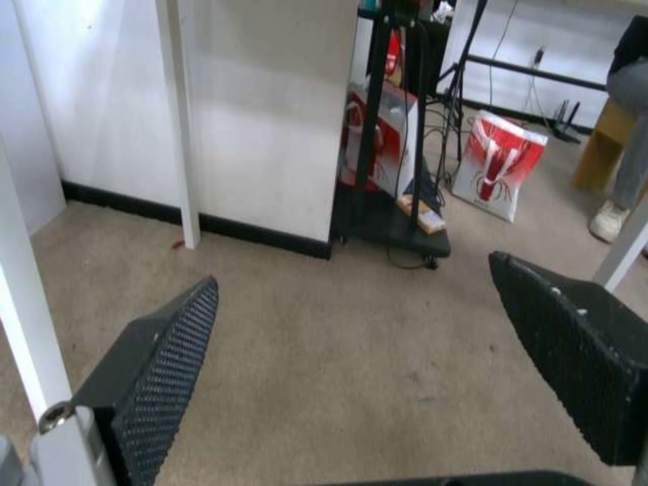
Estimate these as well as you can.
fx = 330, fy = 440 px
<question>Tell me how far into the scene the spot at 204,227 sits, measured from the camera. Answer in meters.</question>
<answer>Around 1.08 meters.</answer>
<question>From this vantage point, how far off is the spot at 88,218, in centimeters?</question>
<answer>Around 105 centimeters.</answer>
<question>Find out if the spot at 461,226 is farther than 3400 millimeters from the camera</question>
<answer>Nope.</answer>
